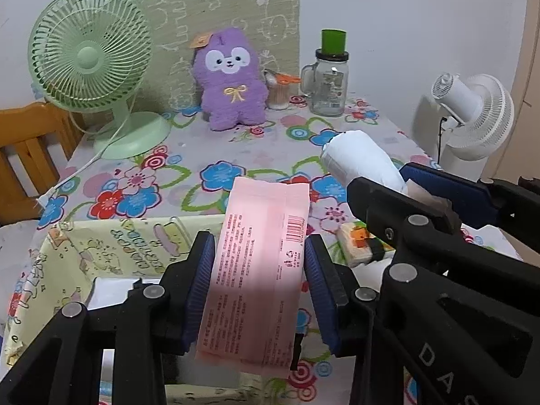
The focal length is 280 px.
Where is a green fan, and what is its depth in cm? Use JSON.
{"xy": [90, 43], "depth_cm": 33.0}
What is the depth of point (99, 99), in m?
0.40
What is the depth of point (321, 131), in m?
0.55
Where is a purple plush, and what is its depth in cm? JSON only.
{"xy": [226, 66], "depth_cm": 53.4}
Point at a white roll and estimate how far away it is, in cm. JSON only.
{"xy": [350, 156], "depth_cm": 13.5}
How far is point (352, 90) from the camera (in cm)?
74.2
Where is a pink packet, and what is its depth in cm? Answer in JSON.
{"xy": [252, 302], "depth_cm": 10.5}
